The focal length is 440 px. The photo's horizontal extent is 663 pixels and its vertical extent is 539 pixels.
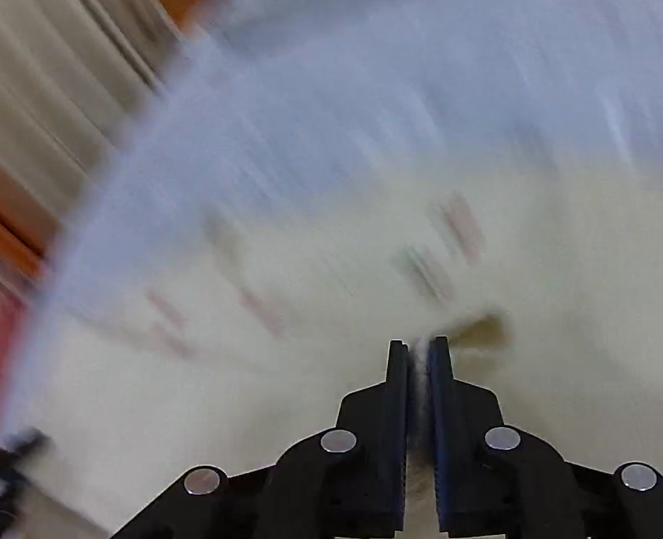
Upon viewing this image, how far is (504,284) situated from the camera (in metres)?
0.210

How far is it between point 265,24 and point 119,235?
1.577 feet

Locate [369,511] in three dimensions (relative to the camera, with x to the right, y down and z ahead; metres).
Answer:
(0.005, 0.042, 0.068)

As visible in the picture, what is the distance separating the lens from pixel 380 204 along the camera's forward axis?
292 millimetres

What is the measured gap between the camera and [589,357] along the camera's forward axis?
0.165 meters

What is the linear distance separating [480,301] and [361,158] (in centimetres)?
17.1

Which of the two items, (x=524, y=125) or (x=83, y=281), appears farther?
(x=83, y=281)

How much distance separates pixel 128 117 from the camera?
1563 millimetres

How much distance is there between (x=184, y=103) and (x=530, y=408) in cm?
73.4

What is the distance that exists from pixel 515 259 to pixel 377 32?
400 millimetres

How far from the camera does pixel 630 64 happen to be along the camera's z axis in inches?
9.68

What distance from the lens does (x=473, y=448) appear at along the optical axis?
0.262 feet

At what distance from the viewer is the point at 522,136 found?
0.859 feet

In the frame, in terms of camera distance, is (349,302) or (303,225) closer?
(349,302)

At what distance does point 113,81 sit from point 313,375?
68.38 inches

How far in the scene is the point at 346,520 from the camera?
70 millimetres

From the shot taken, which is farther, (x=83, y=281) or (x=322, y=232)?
(x=83, y=281)

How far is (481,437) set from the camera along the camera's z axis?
8.0 cm

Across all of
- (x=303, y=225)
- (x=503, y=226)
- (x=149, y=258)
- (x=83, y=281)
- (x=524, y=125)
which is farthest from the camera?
(x=83, y=281)

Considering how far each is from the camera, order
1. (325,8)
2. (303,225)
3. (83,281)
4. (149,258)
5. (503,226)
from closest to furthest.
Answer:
1. (503,226)
2. (303,225)
3. (149,258)
4. (83,281)
5. (325,8)

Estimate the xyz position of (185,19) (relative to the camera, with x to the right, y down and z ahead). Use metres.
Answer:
(-0.673, -1.032, 1.590)

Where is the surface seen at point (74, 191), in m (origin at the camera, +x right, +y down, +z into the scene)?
(-0.913, -0.251, 1.331)

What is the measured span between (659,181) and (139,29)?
7.021 ft
